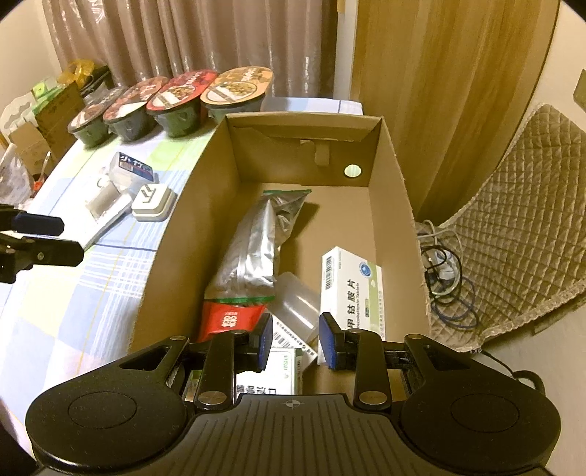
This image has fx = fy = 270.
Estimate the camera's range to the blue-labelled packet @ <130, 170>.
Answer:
0.397 m
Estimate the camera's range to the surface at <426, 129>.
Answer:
0.628 m
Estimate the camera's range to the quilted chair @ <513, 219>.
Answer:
0.474 m
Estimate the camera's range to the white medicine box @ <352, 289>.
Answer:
0.262 m
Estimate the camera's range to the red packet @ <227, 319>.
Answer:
0.251 m
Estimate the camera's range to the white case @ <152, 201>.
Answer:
0.382 m
